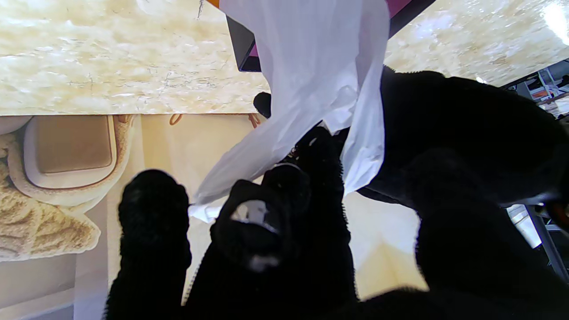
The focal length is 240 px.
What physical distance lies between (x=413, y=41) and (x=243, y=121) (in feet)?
1.07

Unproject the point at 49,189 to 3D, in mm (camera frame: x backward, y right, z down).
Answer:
(-306, -286, 39)

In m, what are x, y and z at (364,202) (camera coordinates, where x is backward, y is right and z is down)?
(-0.566, 0.211, 0.101)

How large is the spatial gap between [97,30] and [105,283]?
0.923 ft

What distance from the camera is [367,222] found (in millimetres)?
550

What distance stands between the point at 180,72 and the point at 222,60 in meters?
0.06

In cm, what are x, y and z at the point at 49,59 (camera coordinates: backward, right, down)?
(-24.8, -23.2, -10.3)

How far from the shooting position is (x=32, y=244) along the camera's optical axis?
27.9 centimetres

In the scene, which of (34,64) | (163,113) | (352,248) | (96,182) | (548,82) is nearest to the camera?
(34,64)

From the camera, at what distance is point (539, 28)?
0.42 meters

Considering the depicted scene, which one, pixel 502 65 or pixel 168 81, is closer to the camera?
pixel 168 81

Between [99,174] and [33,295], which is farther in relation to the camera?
[99,174]

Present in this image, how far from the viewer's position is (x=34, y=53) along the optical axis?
0.775 feet

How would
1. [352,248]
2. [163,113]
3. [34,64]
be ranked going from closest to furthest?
[34,64]
[163,113]
[352,248]

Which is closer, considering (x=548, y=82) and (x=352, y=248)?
(x=352, y=248)

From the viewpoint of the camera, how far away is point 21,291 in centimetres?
26.1

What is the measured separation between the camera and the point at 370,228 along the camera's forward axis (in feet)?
1.79

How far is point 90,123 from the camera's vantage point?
0.36 metres

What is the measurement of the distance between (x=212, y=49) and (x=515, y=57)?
668 mm

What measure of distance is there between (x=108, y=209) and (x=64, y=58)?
0.19m

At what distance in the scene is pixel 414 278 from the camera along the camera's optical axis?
1.756ft

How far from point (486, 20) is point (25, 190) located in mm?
682

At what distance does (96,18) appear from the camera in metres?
0.22
